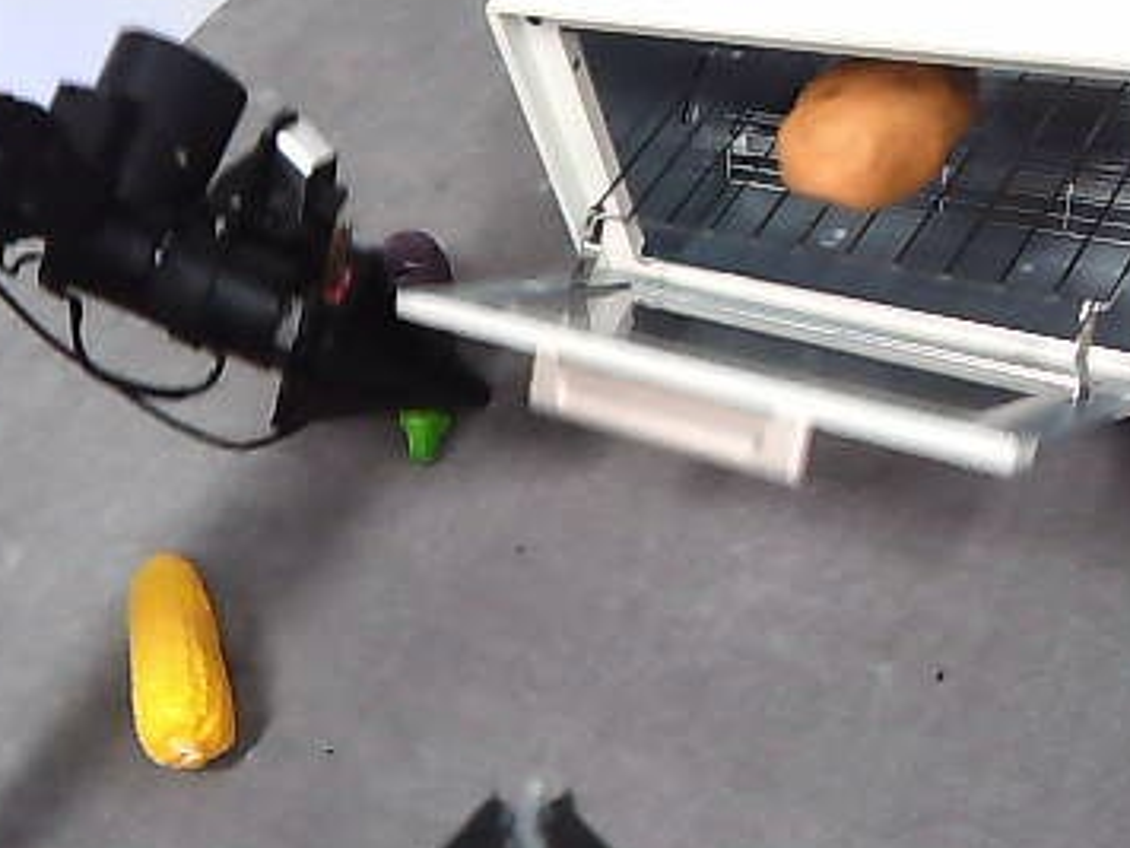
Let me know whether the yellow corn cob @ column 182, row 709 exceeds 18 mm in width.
yes
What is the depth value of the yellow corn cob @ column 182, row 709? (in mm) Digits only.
662
